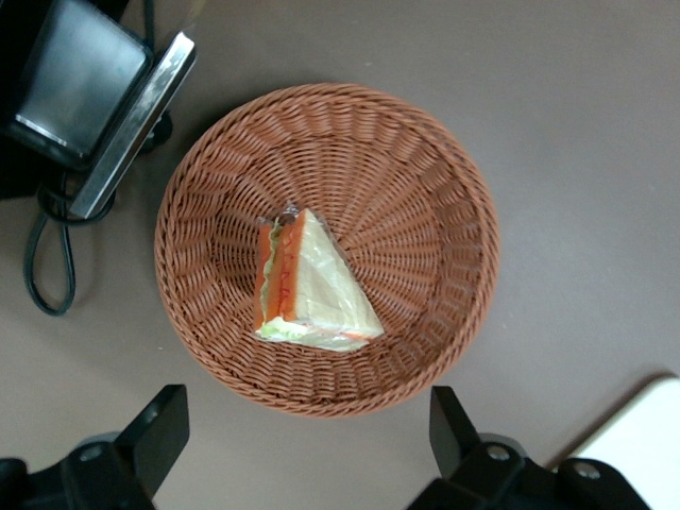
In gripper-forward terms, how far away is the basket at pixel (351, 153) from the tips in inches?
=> approx. 8.9 inches
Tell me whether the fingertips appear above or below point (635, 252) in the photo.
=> below
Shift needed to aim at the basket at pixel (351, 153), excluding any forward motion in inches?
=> right by 0.8 inches; up by 4.4 inches
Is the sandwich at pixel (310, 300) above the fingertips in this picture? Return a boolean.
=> true
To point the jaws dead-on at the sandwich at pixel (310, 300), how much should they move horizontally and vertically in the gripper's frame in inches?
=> left by 0.4 inches; up by 0.1 inches
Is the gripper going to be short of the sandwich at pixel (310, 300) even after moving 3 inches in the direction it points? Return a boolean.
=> true
